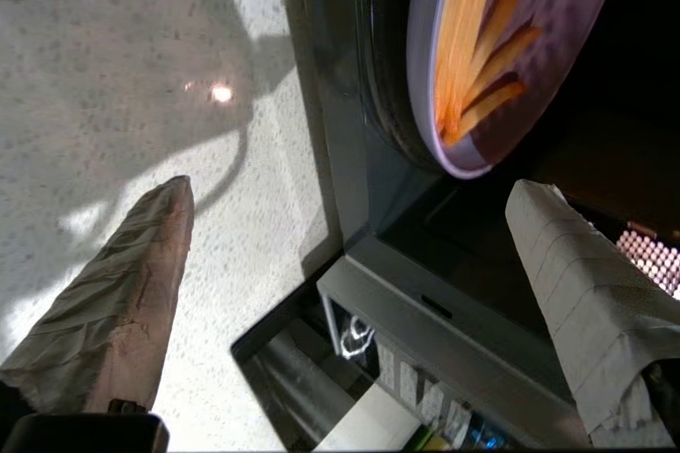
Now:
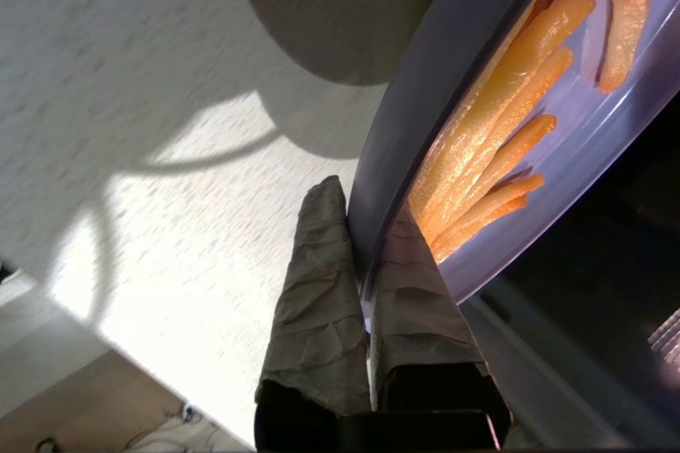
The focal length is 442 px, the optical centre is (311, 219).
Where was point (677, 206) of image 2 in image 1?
[577, 185]
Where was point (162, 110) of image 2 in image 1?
[55, 149]
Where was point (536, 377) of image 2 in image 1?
[485, 371]
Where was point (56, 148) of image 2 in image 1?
out of view
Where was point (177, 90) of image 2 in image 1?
[67, 129]
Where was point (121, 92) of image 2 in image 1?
[7, 133]
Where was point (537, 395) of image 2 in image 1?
[490, 390]
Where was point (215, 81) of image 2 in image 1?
[105, 118]
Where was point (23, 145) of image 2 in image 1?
out of view
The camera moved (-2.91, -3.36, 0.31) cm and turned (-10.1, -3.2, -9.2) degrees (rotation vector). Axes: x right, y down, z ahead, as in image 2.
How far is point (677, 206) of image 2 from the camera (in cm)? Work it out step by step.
Same point in image 1: (577, 185)
Lens distortion: small
Corrected for the turn = (577, 185) rotated by (10.1, 3.2, 9.2) degrees = (627, 151)
Shift in y = 151 − 206 = -55 px
Pixels from centre = 151 − 219 = -68 px
Depth = (focal length × move down − pixels from centre × move ahead) ÷ shift = (442 × (-3.36) − (-68) × 0.31) ÷ (-55) = (-1485.12 − (-21.08)) ÷ (-55) = -1464.04 ÷ (-55) = 26.6 cm
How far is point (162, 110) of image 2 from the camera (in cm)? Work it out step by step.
Same point in image 1: (55, 149)
Lens distortion: small
Corrected for the turn = (55, 149) rotated by (10.1, 3.2, 9.2) degrees = (95, 30)
Shift in y = 30 − 110 = -80 px
Pixels from centre = 30 − 219 = -189 px
Depth = (focal length × move down − pixels from centre × move ahead) ÷ shift = (442 × (-3.36) − (-189) × 0.31) ÷ (-80) = (-1485.12 − (-58.59)) ÷ (-80) = -1426.53 ÷ (-80) = 17.8 cm
